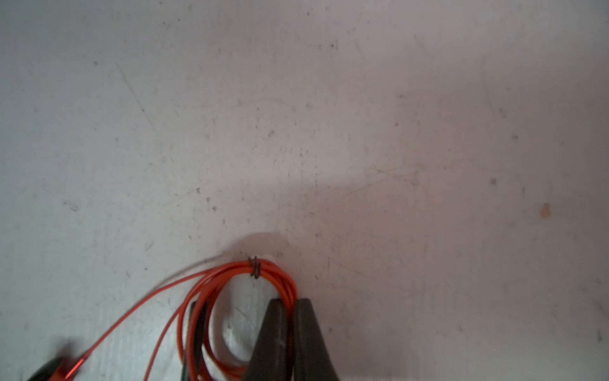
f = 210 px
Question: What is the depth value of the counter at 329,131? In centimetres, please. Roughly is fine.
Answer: About 10 centimetres from the camera.

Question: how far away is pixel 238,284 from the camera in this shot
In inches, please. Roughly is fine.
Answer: Somewhere near 4 inches.

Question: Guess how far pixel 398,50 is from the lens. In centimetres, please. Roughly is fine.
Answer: Maybe 10 centimetres.

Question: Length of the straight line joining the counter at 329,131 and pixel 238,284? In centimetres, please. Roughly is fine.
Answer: Somewhere around 8 centimetres.

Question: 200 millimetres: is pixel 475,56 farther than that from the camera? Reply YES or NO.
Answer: NO

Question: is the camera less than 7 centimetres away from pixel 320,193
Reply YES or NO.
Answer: NO

